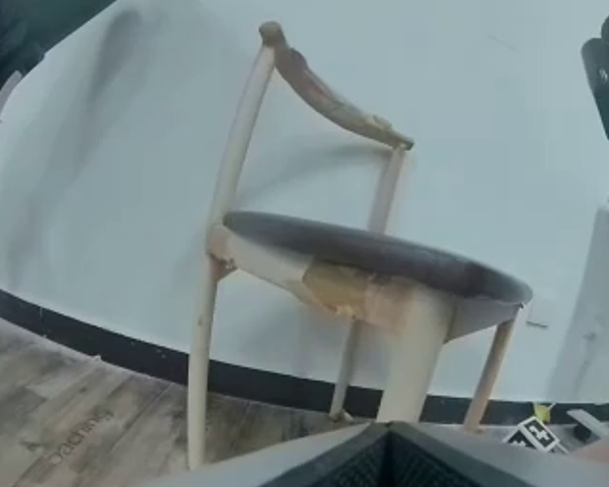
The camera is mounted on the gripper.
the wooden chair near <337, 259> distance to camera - 19.4 cm
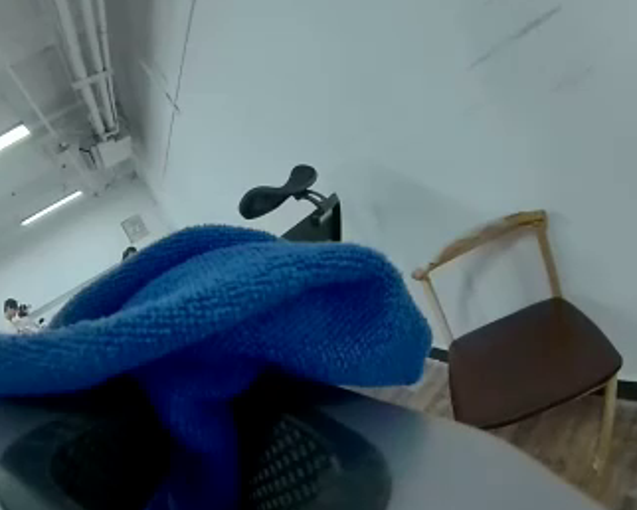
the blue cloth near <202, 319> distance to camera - 6.7 cm
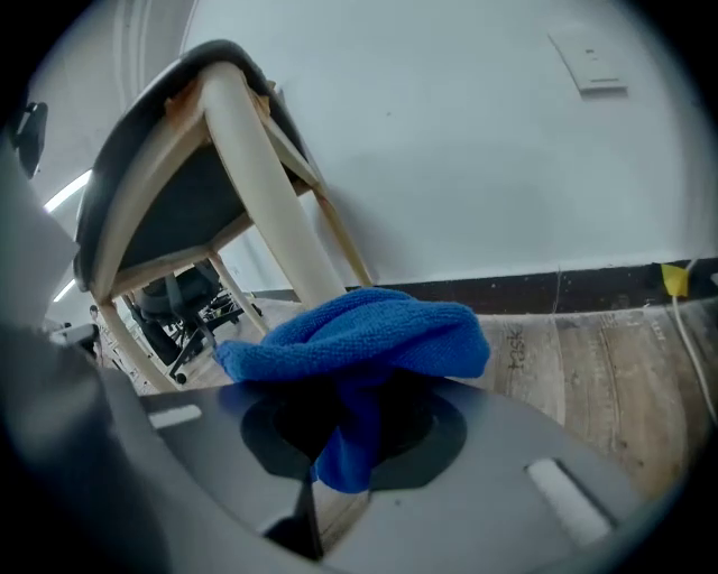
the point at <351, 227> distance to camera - 37.9 cm
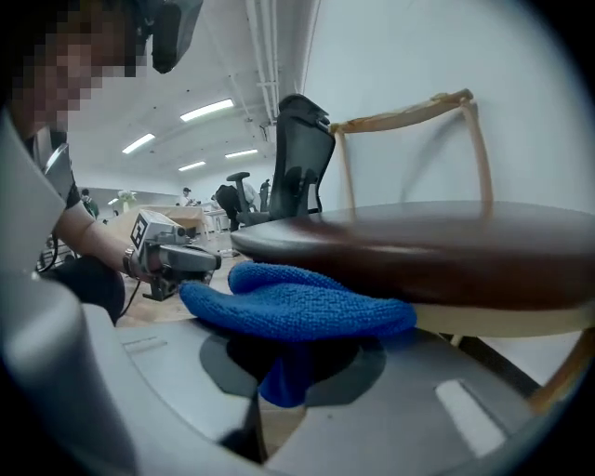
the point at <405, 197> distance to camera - 43.7 cm
